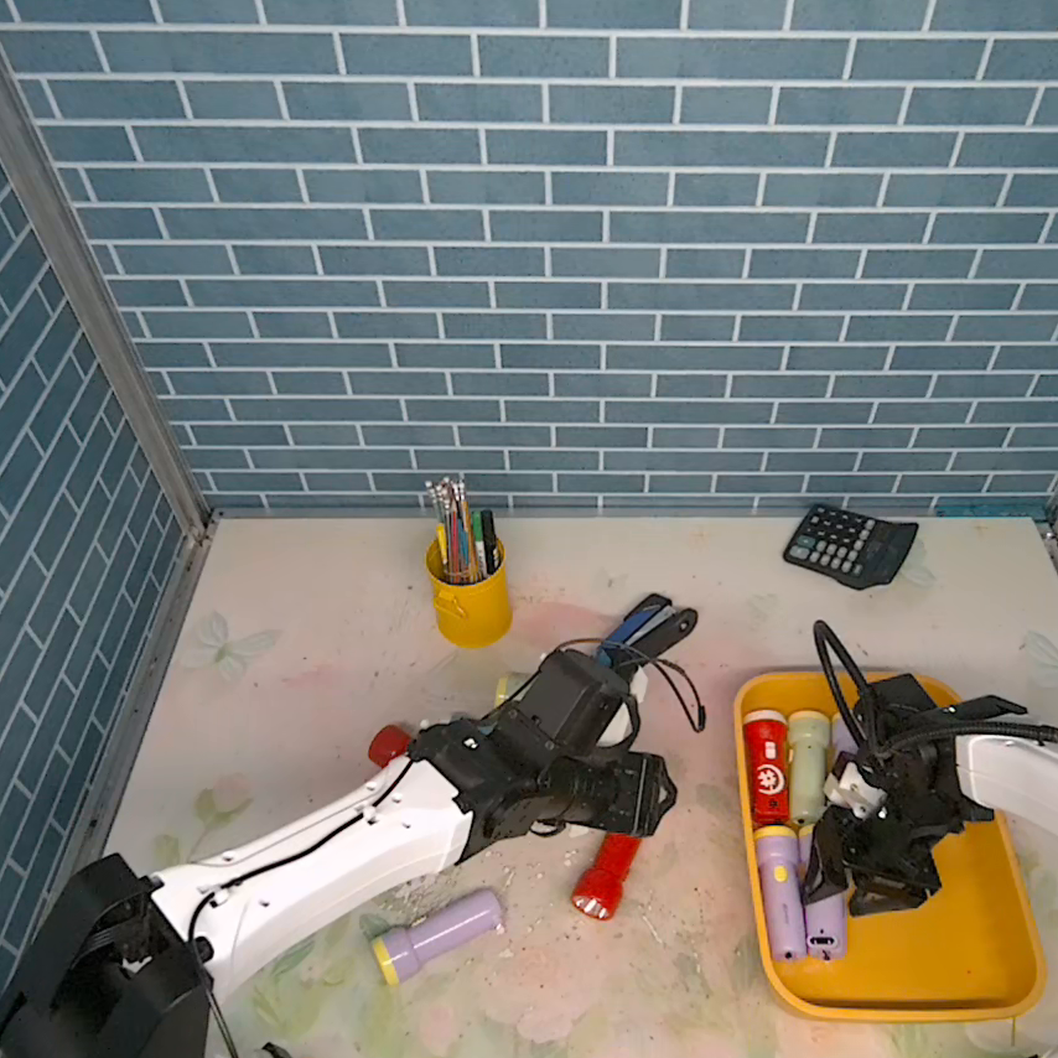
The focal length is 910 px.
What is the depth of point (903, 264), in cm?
100.0
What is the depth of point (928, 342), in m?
1.08
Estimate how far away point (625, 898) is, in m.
0.90
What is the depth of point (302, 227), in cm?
96.7
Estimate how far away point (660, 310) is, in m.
1.05
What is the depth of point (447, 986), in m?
0.85
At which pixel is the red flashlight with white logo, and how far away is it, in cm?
(766, 735), 98.6 cm
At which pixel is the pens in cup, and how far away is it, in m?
(467, 548), 1.054 m
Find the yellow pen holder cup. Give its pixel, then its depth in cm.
(476, 616), 105.3 cm
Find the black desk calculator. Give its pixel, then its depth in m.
(856, 551), 1.175 m
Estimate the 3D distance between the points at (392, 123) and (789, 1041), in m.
0.94
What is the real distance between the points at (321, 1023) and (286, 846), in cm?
42.4
